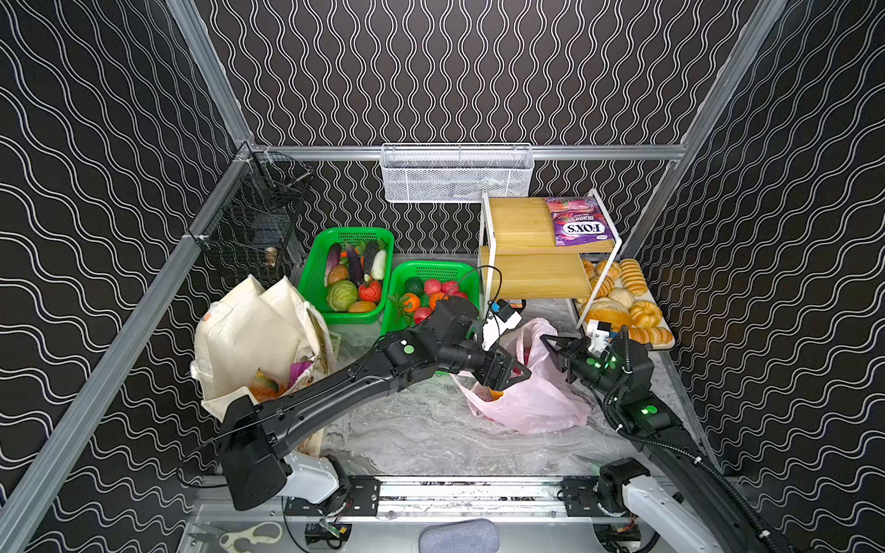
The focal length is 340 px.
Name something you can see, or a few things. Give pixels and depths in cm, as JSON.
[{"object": "purple eggplant", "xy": [355, 267], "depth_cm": 113.7}, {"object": "green cabbage", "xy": [341, 293], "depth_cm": 100.8}, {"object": "white wooden two-tier shelf", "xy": [531, 248], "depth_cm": 78.7}, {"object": "red tomato", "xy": [370, 291], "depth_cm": 104.8}, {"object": "brown mango", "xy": [356, 306], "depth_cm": 100.9}, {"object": "purple Fox's berries candy bag", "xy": [576, 220], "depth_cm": 80.2}]
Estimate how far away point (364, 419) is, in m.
0.87
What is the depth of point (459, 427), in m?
0.86
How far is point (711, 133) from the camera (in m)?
0.88
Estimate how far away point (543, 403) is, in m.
0.74
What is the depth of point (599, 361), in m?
0.67
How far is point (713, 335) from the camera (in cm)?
85.3
